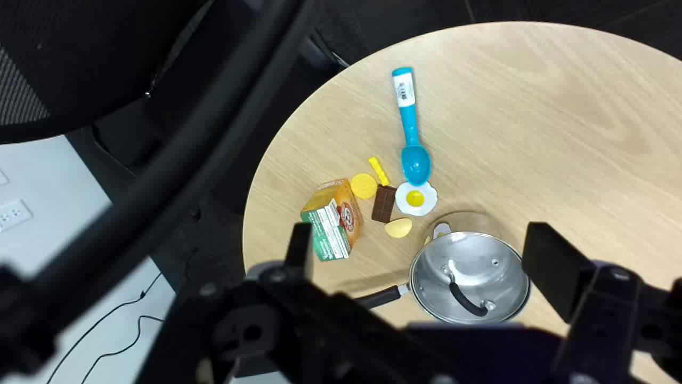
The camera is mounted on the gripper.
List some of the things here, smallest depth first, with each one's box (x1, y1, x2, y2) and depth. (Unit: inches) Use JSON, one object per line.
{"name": "blue ice cream scoop", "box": [392, 67, 431, 186], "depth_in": 24.1}
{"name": "toy fried egg", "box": [395, 182, 437, 217], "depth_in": 25.9}
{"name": "brown chocolate bar", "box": [371, 185, 396, 223], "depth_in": 26.4}
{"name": "yellow round toy", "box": [351, 173, 378, 199], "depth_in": 26.5}
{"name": "yellow oval toy", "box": [385, 218, 412, 238], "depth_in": 27.1}
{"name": "silver pot", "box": [356, 212, 530, 324], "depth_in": 27.2}
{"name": "black mesh chair", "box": [0, 0, 338, 290], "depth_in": 34.0}
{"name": "white power outlet", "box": [0, 199, 33, 233], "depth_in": 55.5}

